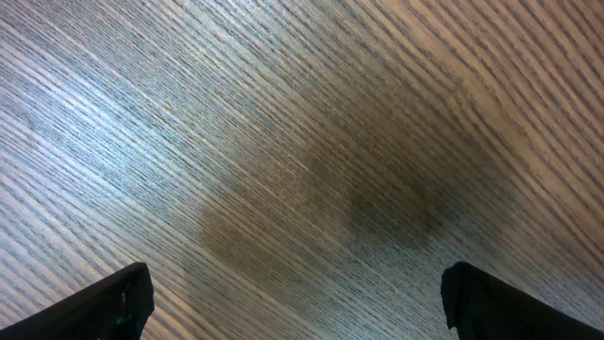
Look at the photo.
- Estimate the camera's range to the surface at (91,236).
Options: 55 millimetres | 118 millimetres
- 118 millimetres
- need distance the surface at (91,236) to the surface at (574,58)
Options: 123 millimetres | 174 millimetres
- 174 millimetres
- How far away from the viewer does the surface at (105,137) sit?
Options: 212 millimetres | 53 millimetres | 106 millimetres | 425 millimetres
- 106 millimetres
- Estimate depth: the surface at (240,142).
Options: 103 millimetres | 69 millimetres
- 103 millimetres
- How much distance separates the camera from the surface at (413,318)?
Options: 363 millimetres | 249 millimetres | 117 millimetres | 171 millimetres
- 117 millimetres
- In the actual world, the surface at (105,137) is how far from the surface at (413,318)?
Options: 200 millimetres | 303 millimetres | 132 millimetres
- 132 millimetres
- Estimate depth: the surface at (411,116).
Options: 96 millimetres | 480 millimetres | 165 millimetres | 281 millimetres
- 96 millimetres
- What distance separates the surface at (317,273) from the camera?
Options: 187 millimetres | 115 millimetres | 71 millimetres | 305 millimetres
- 115 millimetres
